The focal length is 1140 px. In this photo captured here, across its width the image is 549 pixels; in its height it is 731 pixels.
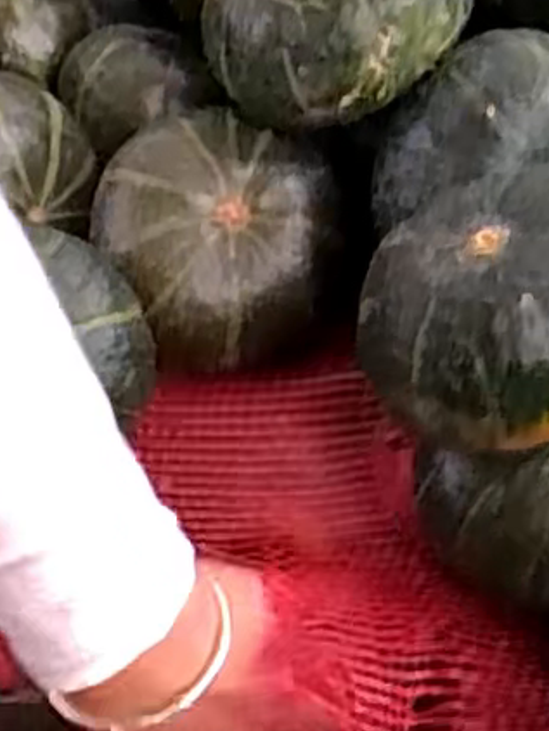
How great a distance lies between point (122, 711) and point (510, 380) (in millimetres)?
156

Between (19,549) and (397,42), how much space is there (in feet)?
0.71

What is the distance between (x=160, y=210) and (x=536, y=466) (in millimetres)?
168

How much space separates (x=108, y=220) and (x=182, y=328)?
0.05m

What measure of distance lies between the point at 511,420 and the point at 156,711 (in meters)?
0.14

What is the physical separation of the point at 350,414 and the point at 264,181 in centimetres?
9.4

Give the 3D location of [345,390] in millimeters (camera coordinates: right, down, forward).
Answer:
(28, 10, 441)

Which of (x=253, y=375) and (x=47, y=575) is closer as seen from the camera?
(x=47, y=575)

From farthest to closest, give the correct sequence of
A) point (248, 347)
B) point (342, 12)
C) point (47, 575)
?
point (248, 347), point (342, 12), point (47, 575)

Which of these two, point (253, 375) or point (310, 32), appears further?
point (253, 375)

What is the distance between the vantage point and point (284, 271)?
1.413 feet

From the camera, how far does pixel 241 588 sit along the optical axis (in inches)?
15.15

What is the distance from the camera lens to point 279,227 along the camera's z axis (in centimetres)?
43.2

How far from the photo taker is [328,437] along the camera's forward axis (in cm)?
43.9

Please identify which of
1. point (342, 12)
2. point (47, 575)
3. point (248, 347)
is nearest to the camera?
point (47, 575)

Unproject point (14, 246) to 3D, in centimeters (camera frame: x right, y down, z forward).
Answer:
(-6.6, -2.9, 29.2)

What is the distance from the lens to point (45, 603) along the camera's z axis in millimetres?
310

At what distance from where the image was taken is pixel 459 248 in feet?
1.11

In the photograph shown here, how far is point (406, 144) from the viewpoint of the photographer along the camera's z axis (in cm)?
40.5

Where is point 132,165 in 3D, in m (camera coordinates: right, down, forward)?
(-0.053, -0.073, 0.434)

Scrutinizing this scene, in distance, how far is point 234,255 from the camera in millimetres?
428

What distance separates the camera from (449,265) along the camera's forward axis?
33.4 cm

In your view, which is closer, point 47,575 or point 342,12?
point 47,575
